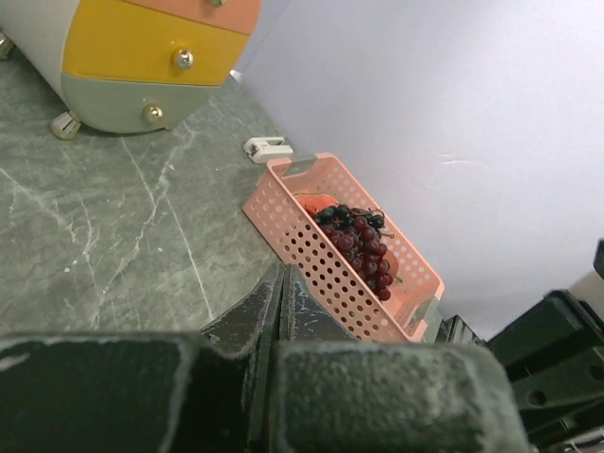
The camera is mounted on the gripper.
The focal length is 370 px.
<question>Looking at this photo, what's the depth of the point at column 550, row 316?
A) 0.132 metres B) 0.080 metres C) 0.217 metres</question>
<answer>C</answer>
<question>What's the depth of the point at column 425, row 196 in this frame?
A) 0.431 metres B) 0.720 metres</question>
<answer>B</answer>
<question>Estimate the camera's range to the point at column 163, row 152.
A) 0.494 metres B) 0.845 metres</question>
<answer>A</answer>
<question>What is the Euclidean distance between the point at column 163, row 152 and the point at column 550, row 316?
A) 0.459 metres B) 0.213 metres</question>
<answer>A</answer>
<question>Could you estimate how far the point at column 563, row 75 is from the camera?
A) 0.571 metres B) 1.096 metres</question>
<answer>A</answer>
